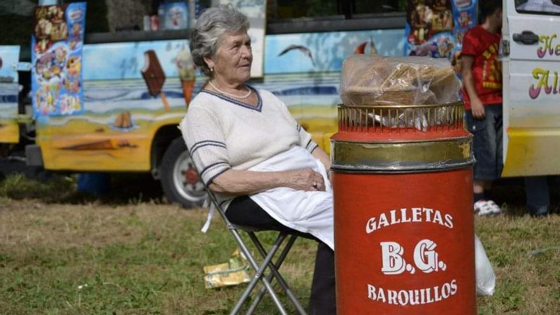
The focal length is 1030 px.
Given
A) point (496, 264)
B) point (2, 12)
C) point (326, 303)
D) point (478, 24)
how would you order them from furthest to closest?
point (2, 12) → point (478, 24) → point (496, 264) → point (326, 303)

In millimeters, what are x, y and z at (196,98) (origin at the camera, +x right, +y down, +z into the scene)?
(-368, -259, 4559)

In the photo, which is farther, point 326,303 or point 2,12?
point 2,12

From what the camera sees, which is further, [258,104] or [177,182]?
[177,182]

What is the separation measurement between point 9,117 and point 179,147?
158 cm

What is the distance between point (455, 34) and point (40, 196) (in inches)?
182

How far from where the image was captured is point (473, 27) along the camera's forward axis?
24.4 ft

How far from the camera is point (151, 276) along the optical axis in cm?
634

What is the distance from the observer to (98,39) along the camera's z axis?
8.77 meters

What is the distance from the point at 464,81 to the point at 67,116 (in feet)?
11.3

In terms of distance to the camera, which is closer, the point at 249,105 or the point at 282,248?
the point at 249,105

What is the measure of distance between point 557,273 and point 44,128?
4.81m

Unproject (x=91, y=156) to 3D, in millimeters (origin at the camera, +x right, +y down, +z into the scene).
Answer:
(-1611, -5, 8781)

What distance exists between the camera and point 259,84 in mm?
8102

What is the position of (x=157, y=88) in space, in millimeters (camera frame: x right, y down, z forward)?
(-1004, -568, 8430)

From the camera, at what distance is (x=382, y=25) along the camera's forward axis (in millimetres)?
7832

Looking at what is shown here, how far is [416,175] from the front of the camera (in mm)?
3350

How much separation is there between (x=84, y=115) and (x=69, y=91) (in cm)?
24

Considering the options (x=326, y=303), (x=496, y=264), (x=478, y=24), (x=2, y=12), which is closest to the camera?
(x=326, y=303)

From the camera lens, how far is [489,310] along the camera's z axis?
5.19m

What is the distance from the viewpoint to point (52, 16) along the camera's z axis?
8789 millimetres

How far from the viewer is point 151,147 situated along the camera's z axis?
8594mm

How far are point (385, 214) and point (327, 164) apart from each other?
139cm
